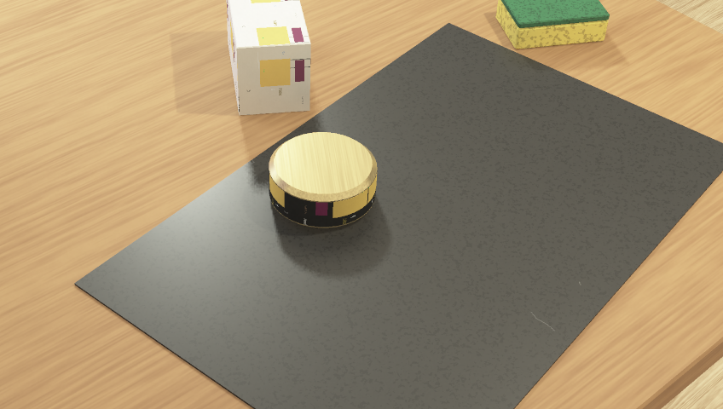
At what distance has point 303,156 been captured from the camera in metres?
0.875

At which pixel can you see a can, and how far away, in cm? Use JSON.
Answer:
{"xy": [322, 180], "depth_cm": 85.4}

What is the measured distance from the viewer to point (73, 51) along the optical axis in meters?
1.035

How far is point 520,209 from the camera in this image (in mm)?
892

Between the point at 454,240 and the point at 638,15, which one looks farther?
the point at 638,15

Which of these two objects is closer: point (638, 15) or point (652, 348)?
point (652, 348)

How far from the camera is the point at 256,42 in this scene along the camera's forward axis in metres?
0.933

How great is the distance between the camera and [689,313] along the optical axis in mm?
815

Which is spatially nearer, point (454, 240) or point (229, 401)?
point (229, 401)

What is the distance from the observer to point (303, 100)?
0.973 m

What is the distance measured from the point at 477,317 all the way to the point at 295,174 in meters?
0.179

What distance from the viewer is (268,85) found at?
3.136ft

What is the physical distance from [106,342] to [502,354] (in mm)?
275

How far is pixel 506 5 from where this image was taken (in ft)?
3.538

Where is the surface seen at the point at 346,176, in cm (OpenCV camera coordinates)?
(-1.2, -2.1, 85.8)

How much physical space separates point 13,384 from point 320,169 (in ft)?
0.908

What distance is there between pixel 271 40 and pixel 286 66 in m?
0.026

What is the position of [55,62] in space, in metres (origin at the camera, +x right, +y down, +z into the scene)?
(-0.280, -0.130, 1.021)
